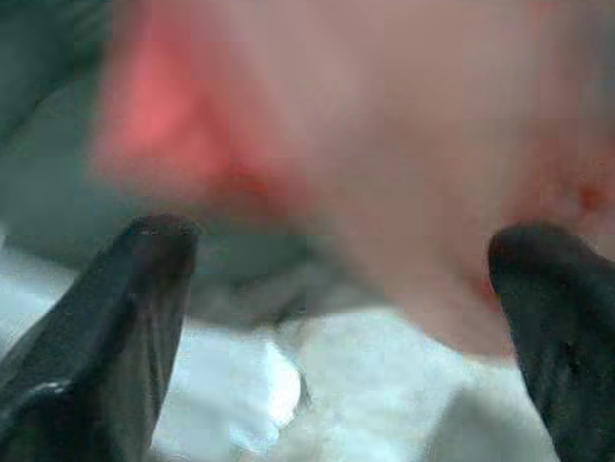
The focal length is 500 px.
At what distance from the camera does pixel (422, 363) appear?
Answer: 79.3 cm
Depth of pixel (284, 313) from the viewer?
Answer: 94.4 cm
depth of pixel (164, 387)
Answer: 8.5 cm
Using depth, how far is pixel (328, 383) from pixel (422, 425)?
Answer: 17.2 cm
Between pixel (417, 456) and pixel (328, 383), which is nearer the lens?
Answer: Pixel (417, 456)
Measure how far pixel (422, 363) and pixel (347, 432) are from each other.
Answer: 16.2 cm
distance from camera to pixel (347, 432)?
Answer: 78.5 cm
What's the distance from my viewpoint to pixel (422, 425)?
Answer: 74.2 cm
